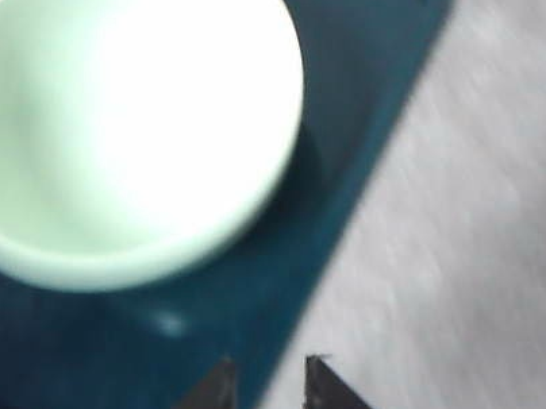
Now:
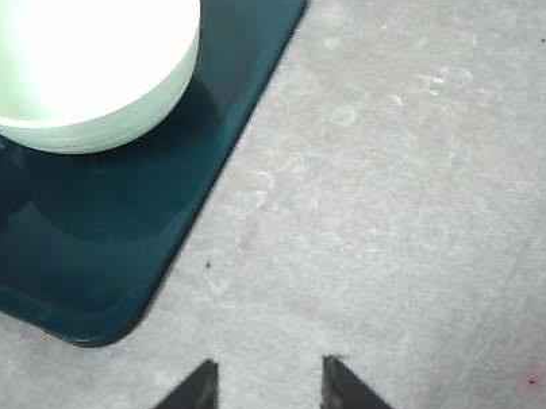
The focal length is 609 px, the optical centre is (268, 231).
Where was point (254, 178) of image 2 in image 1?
[369, 298]
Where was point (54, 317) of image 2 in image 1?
out of view
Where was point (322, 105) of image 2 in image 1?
[469, 184]
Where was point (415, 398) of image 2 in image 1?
out of view
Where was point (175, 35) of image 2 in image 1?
[262, 91]
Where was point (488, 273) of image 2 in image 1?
out of view
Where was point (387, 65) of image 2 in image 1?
out of view
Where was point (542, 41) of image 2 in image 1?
out of view
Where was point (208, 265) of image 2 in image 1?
out of view
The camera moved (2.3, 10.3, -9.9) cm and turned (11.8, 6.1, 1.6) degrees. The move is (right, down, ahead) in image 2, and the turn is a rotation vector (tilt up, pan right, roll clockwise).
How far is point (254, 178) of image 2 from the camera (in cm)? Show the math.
In image 1: (369, 298)
Lens distortion: small
Corrected for the turn = (369, 298) rotated by (-11.8, -6.1, -1.6) degrees = (310, 426)
Disparity in y = 426 - 178 = 248 px
Pixels from centre = 426 - 231 = 195 px
Depth = (focal length · move down - pixels from centre · move ahead) / disparity = (609 · 10.3 - 195 · (-9.9)) / 248 = (6272.7 - (-1930.5)) / 248 = 8203.2 / 248 = 33.1 cm
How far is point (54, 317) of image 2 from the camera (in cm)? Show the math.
In image 1: out of view, so can't triangulate
Estimated depth ≈ 29.0 cm
